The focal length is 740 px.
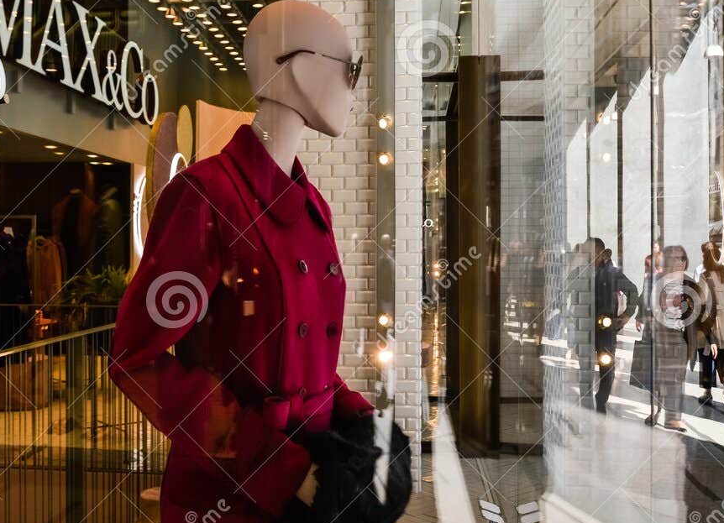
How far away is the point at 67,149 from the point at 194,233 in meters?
1.37

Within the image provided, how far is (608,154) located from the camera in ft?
8.10

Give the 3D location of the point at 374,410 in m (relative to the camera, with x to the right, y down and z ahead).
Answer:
(0.02, 0.33, 1.70)

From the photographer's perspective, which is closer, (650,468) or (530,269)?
(650,468)

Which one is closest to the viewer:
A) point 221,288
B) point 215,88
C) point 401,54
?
point 221,288

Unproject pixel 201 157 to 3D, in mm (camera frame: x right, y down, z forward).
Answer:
(-449, -291, 1999)

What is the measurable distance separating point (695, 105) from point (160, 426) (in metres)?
1.71

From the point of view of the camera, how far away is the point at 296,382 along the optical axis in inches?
60.2

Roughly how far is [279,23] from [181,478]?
0.98 metres

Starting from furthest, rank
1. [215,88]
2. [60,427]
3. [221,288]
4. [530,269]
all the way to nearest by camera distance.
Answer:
[60,427] → [530,269] → [215,88] → [221,288]

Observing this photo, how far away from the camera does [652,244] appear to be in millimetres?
2324

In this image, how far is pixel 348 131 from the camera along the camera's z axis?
248cm

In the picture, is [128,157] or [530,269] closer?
[128,157]

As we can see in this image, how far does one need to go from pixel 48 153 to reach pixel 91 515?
1668mm

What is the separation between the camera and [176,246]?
1.45m

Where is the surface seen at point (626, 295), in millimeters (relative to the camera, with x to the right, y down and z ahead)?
(831, 98, 2431)

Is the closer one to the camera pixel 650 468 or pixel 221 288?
pixel 221 288

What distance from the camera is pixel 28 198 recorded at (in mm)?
2675

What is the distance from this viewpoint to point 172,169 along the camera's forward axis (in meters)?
2.03

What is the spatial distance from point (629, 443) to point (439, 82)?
1.43 metres

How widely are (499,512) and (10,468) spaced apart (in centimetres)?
238

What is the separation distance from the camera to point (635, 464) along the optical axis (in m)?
2.49

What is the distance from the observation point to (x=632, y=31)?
7.62 ft
